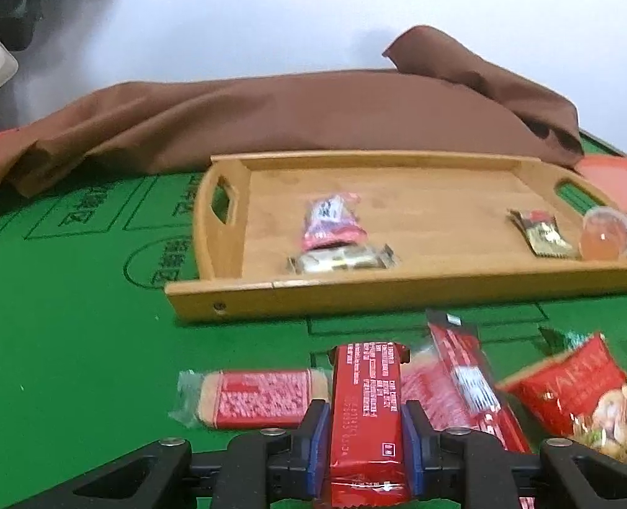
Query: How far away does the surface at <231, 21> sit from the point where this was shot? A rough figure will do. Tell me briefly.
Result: Close to 917 mm.
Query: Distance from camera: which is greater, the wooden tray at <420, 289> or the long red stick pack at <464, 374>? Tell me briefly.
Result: The wooden tray is the farther one.
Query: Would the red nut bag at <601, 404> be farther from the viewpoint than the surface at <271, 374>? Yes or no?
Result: No.
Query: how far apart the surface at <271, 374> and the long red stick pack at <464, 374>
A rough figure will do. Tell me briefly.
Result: Around 97 mm, point to point.
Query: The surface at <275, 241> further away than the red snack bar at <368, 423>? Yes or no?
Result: Yes.
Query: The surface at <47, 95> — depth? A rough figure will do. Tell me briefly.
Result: Depth: 957 mm.
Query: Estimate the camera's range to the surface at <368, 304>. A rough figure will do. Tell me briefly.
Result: Maybe 279 mm.
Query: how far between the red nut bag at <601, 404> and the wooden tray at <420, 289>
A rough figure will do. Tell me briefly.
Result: Best guess: 136 mm.
